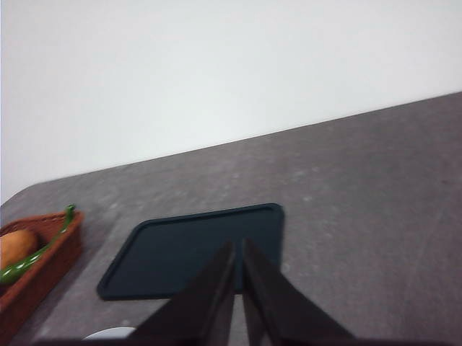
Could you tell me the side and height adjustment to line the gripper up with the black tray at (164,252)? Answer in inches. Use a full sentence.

Before approaching the black tray, the arm must first move 4.4 inches left and 8.8 inches down.

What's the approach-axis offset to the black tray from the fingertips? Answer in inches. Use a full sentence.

Counting only the direction the gripper points, the black tray is ahead of the jaw tips by 12.5 inches.

